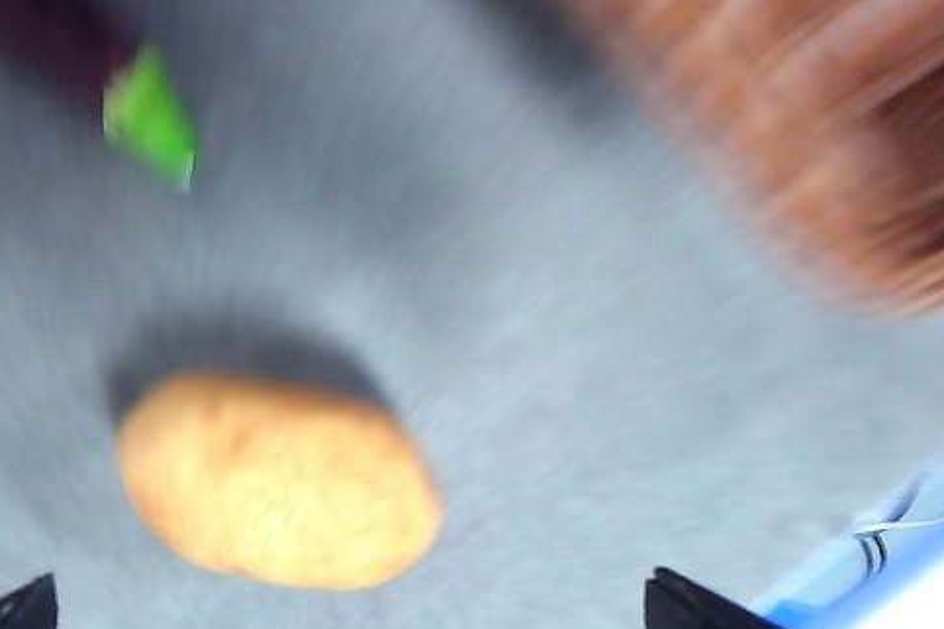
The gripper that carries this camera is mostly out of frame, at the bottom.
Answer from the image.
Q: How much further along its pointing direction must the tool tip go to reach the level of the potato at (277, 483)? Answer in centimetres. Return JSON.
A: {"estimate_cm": 9.5}
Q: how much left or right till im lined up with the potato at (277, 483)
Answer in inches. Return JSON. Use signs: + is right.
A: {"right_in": -0.8}
